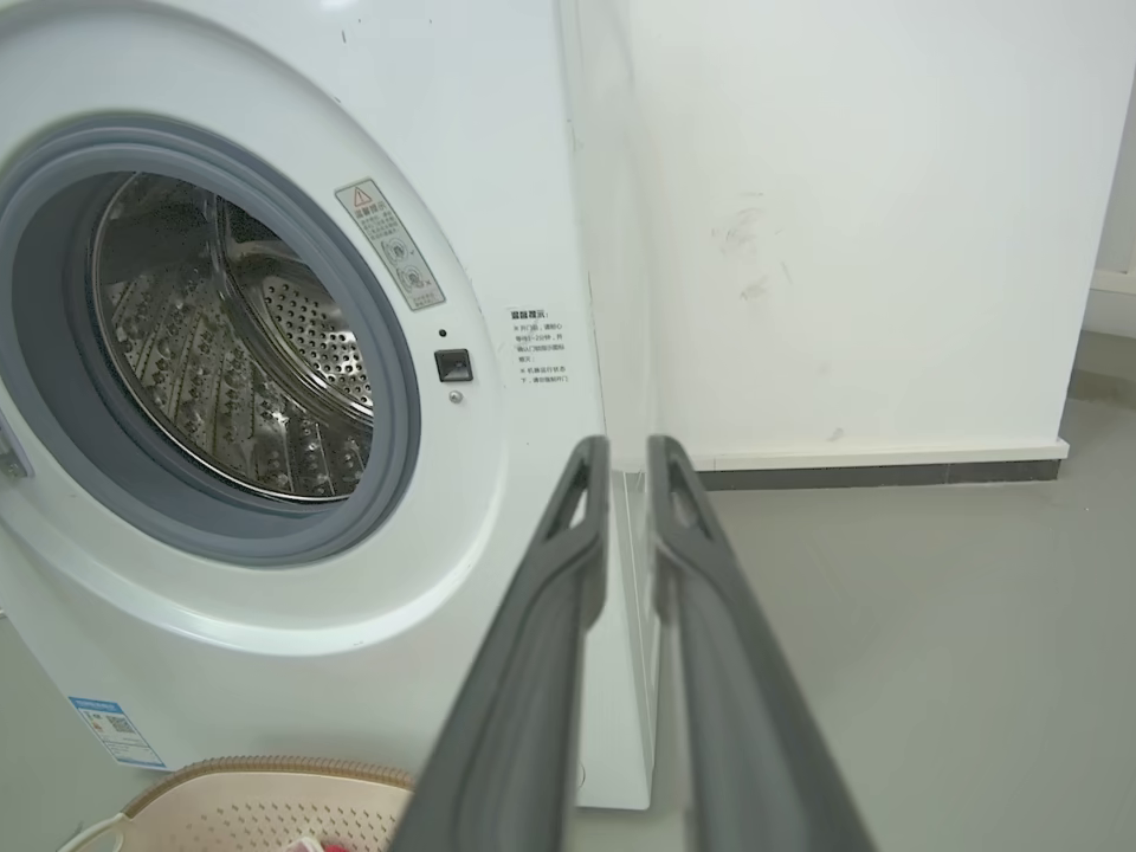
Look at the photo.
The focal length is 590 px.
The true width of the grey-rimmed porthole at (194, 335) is three hundred thirty-seven millimetres.
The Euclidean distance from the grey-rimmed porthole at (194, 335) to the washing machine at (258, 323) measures one hundred twelve millimetres.
